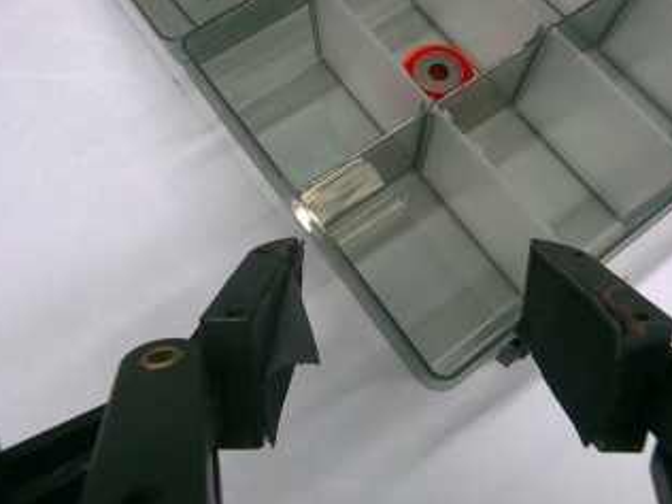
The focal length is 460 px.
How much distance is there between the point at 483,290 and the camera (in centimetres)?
15.9

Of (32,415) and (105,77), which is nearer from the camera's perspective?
(32,415)

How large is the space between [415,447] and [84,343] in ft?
0.381

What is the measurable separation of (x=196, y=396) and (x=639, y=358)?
0.062m

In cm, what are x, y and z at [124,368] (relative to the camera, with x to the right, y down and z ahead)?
(-3.0, 1.7, 6.8)

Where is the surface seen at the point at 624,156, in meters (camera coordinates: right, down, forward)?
(0.095, -0.032, 0.145)

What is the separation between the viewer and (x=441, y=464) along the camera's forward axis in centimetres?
14.4

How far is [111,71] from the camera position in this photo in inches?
7.60

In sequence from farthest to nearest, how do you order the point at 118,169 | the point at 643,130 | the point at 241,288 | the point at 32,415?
the point at 118,169, the point at 32,415, the point at 643,130, the point at 241,288

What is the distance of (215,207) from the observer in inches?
6.84

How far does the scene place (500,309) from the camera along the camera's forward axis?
0.157 m

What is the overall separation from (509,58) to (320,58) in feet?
0.260

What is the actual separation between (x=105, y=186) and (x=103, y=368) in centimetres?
6.7

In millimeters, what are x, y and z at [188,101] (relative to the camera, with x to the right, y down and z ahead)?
(-58, -60, 187)

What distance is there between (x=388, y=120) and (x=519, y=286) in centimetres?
7.5

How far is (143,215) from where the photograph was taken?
0.174 m

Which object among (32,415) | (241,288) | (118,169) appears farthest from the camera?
(118,169)

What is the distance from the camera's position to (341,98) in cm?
18.4

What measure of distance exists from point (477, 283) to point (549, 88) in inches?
2.86

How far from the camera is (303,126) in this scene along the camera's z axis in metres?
0.181

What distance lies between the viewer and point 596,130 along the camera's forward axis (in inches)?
5.85

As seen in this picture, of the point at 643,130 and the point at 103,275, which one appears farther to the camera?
the point at 103,275
